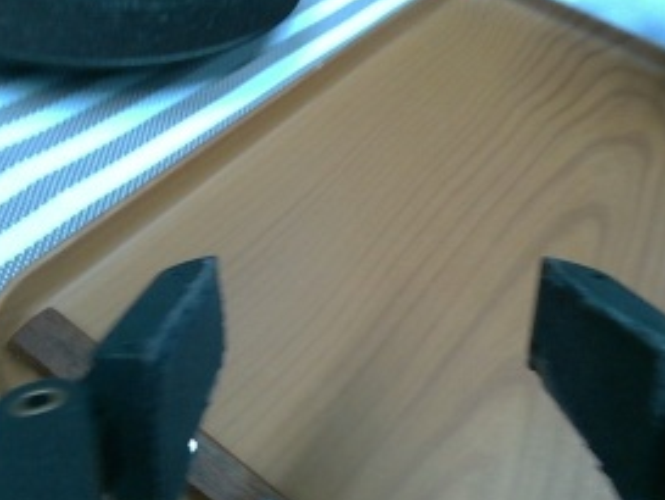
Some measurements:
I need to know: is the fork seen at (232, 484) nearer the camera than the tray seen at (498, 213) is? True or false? true
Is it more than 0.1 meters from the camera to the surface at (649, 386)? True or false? false
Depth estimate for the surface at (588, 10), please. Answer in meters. 0.378 meters
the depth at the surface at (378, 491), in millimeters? 146 millimeters
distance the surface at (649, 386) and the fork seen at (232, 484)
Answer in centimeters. 10.1 centimeters
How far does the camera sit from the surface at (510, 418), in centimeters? 16.7 centimeters
